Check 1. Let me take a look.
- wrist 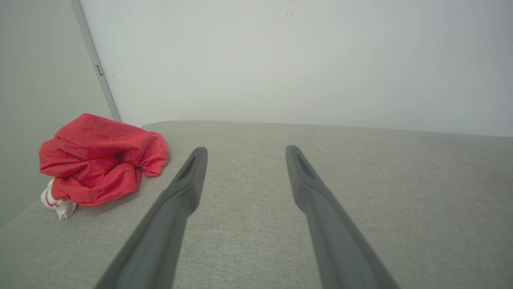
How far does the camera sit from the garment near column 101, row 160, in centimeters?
approximately 27.2 cm
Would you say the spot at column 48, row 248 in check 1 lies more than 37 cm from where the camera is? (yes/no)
no
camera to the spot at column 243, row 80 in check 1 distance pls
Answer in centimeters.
approximately 64.5 cm
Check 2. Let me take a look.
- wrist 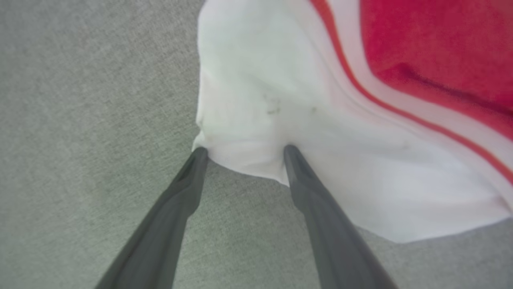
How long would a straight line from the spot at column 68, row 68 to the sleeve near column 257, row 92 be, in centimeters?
approximately 9.4 cm
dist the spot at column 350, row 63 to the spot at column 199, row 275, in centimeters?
approximately 14.0 cm
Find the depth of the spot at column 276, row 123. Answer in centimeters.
approximately 9.6 cm
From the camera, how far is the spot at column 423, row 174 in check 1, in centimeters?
approximately 30.0 cm
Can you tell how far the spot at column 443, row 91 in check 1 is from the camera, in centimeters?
approximately 57.2 cm
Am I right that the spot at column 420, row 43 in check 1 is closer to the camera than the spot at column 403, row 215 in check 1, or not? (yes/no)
no
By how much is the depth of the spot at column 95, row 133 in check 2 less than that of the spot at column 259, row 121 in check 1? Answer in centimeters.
60.2 cm
